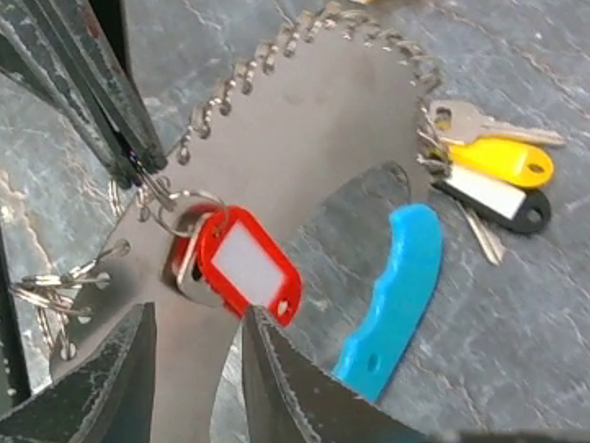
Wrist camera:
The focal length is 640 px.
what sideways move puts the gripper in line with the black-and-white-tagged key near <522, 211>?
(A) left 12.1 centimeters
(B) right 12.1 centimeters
B
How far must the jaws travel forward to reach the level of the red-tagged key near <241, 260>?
2.2 centimeters
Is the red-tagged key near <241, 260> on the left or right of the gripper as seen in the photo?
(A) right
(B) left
A
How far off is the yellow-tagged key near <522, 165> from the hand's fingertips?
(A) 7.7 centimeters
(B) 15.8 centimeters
B
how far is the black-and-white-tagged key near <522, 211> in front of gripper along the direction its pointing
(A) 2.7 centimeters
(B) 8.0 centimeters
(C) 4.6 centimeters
B
